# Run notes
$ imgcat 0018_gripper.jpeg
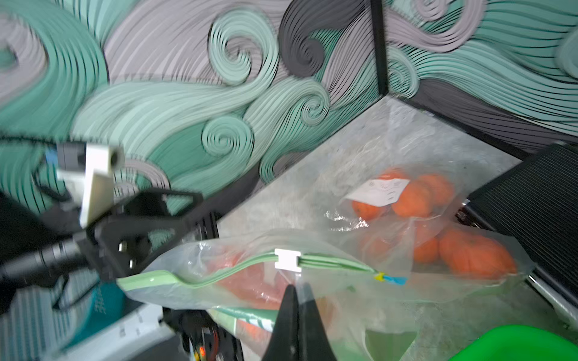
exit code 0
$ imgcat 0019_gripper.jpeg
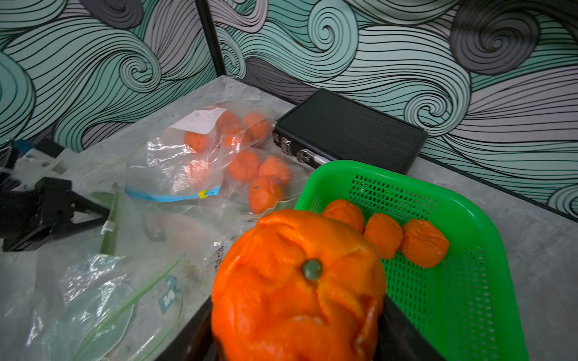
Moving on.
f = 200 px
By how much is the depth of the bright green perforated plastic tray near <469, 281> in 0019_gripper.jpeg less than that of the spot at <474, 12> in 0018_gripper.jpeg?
4.8in

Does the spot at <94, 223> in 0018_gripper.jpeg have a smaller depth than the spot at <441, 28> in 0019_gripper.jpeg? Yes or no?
yes

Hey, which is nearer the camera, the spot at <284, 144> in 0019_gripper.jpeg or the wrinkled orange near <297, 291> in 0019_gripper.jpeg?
the wrinkled orange near <297, 291> in 0019_gripper.jpeg

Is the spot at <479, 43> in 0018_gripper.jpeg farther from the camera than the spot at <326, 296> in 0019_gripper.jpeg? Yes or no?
yes

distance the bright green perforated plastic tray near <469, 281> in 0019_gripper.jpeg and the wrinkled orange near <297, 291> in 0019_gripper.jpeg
about 12.6in

